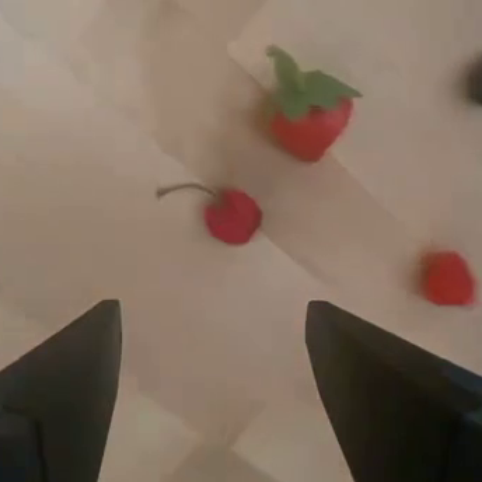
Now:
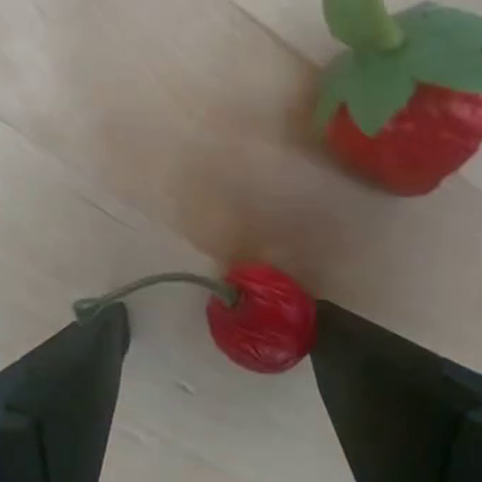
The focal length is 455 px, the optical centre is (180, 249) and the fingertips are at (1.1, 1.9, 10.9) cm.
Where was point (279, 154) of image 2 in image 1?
[245, 132]
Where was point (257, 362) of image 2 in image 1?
[228, 236]
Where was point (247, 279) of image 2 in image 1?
[227, 192]
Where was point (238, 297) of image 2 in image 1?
[221, 201]
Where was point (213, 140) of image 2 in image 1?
[213, 121]
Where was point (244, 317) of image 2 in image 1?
[224, 211]
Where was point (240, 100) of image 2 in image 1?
[229, 102]
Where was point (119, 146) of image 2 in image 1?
[164, 117]
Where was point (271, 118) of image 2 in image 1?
[243, 113]
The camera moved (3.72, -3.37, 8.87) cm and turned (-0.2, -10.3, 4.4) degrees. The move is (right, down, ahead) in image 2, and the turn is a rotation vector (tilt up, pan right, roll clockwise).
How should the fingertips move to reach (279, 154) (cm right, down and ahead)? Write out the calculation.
Match in image 1: (245, 132)
Lens distortion: small
Corrected for the turn = (245, 132) rotated by (0.2, 10.3, -4.4) degrees = (322, 117)
Shift in x = 322 - 279 = 43 px
Pixels from centre = 322 - 180 = 142 px
Depth = (focal length * move right - pixels from centre * move ahead) / shift = (455 * 3.72 - 142 * 8.87) / 43 = (1692.6 - 1259.54) / 43 = 433.06 / 43 = 10.1 cm
Right of the camera = (x - centre x) * depth / focal length = (279 - 180) * 10.1 / 455 = 2.2 cm
Down from the camera = (y - centre y) * depth / focal length = (154 - 249) * 10.1 / 455 = -2.1 cm
From the fingertips = (right, down, depth) - fingertips = (2.2, -2.1, 10.1) - (1.1, 1.9, 10.9) = (1.1, -4.0, -0.8) cm
Is that point where the fingertips would close? no
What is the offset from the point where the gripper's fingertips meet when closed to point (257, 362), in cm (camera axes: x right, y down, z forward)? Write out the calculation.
Match in image 1: (228, 236)
Lens distortion: small
Corrected for the turn = (228, 236) rotated by (0.2, 10.3, -4.4) degrees = (312, 227)
Shift in y = 227 - 362 = -135 px
Pixels from centre = 227 - 249 = -22 px
Depth = (focal length * move down - pixels from centre * move ahead) / shift = (455 * (-3.37) - (-22) * 8.87) / (-135) = (-1533.35 - (-195.14)) / (-135) = -1338.21 / (-135) = 9.9 cm
Right of the camera = (x - centre x) * depth / focal length = (257 - 180) * 9.9 / 455 = 1.7 cm
Down from the camera = (y - centre y) * depth / focal length = (362 - 249) * 9.9 / 455 = 2.5 cm
From the fingertips = (right, down, depth) - fingertips = (1.7, 2.5, 9.9) - (1.1, 1.9, 10.9) = (0.6, 0.6, -1.0) cm
Is that point where the fingertips would close? yes
